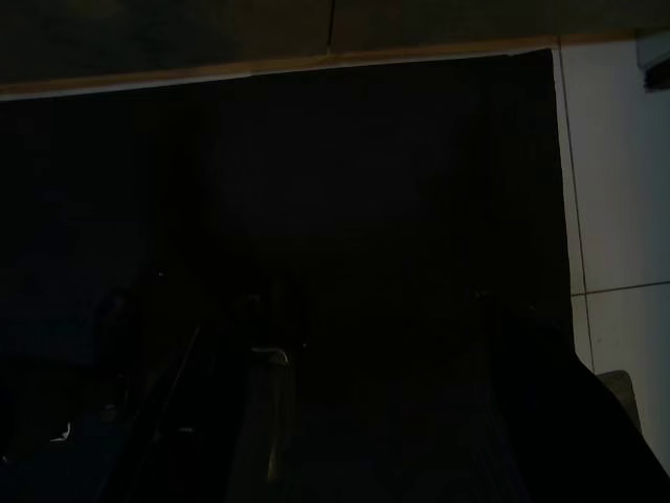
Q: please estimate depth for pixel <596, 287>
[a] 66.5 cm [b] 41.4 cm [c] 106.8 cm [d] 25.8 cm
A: [a] 66.5 cm
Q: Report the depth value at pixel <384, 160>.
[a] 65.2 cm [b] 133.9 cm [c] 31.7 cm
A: [a] 65.2 cm
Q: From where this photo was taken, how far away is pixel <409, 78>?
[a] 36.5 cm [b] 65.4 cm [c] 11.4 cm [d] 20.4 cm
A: [b] 65.4 cm
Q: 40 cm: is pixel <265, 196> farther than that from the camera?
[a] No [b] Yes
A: [b] Yes
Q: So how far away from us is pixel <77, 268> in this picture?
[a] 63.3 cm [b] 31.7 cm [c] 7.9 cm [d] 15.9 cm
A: [a] 63.3 cm
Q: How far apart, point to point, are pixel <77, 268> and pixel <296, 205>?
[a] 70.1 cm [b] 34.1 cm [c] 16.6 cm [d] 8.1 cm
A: [b] 34.1 cm
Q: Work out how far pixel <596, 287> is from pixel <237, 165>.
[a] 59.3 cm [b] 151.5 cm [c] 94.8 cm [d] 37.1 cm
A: [a] 59.3 cm
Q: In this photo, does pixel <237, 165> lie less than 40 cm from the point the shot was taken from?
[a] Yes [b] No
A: [b] No
